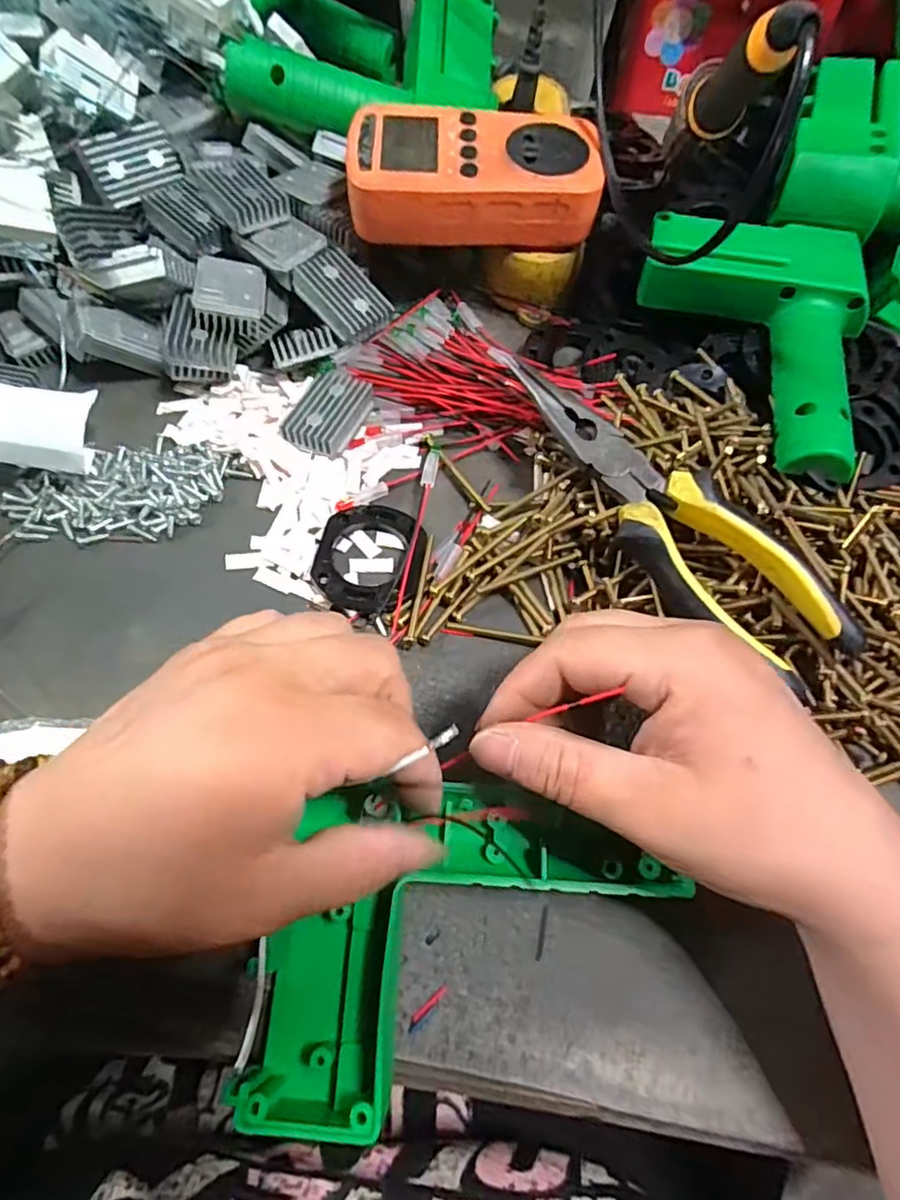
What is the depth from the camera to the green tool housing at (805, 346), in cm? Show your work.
Edges: (789, 223), (789, 474)
Real span across the view ≈ 13.0 cm
Span in pixels = 474 - 223 = 251 px
Focal length ≈ 600 px
Depth = focal length · real span / span in pixels = 600 · 13.0 / 251 = 31.1 cm
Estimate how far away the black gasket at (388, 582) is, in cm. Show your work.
Edges: (313, 560), (424, 559)
Real span across the view ≈ 5.2 cm
Span in pixels = √((424 - 313)² + (560 - 559)²) = 111 px
Depth = focal length · real span / span in pixels = 600 · 5.2 / 111 = 28.1 cm
